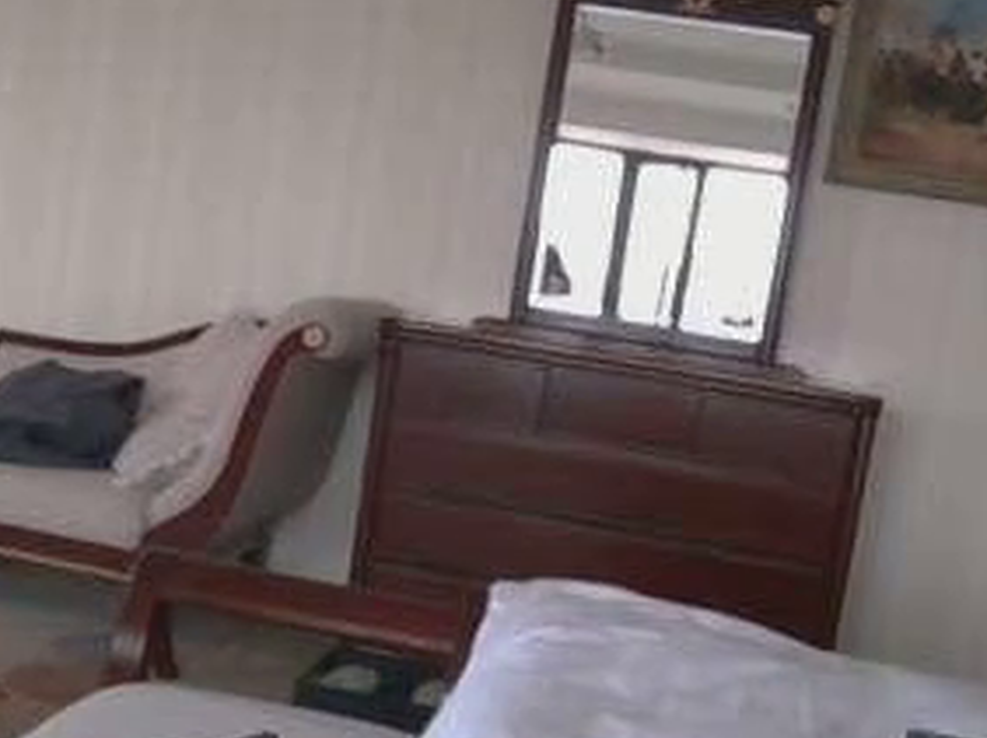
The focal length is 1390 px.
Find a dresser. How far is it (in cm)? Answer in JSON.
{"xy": [533, 452], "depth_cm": 321.2}
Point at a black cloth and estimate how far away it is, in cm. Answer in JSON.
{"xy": [43, 417], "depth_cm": 322.9}
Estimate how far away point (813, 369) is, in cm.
357.0
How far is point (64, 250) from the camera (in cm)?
377.7
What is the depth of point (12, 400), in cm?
326.0
